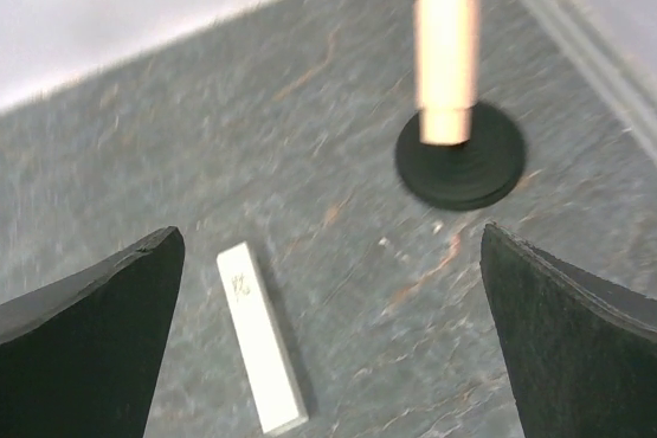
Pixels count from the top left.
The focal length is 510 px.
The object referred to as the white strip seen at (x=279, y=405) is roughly 154 mm long.
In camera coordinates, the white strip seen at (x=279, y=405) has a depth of 368 mm.
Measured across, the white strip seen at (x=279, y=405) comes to 32 mm.
